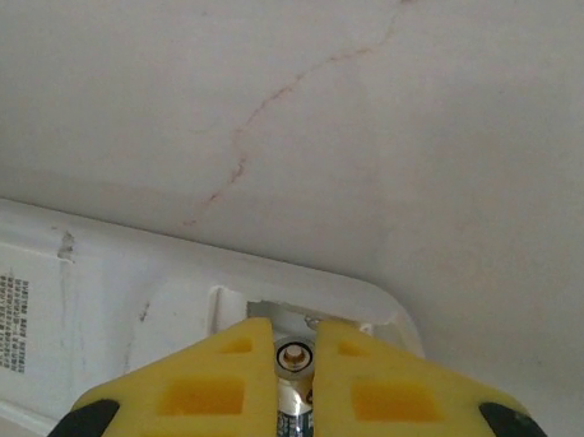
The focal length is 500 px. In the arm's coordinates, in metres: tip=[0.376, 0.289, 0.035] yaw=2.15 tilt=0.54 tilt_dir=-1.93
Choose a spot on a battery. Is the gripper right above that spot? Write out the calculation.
Battery: at (293, 423)
Where the gripper would land: (326, 315)
Error right in the picture: about 0.000 m
Error up in the picture: about -0.012 m
Picture right, in the arm's axes = (cos(yaw), sin(yaw)) = (cos(2.15), sin(2.15)) = (-0.547, 0.837)
Picture up, in the arm's axes = (-sin(yaw), cos(yaw)) = (-0.837, -0.547)
Move = error right * picture right + error up * picture up = 0.000 * (-0.547, 0.837) + (-0.012) * (-0.837, -0.547) = (0.010, 0.007) m
Goal = tip + move = (0.376, 0.289) + (0.010, 0.007) = (0.386, 0.296) m
Distance to move = sqrt(0.010^2 + 0.007^2) = 0.012 m
Lined up (within 0.02 m)? 0.012 < 0.02, so yes
